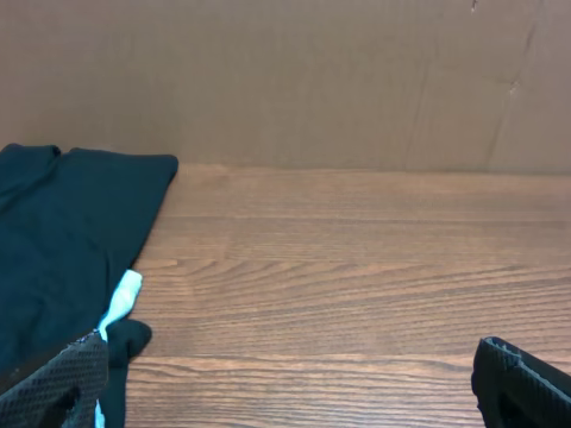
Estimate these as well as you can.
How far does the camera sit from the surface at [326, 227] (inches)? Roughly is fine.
19 in or so.
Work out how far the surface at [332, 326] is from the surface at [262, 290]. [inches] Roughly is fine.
Looks like 3 in.
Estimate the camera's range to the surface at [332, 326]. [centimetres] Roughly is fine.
The camera is 33 cm from the surface at [332, 326].
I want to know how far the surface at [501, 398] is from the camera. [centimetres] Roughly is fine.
8 cm or so.
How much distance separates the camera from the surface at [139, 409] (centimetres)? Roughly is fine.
Close to 26 cm.
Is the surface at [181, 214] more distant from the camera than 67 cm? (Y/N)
N
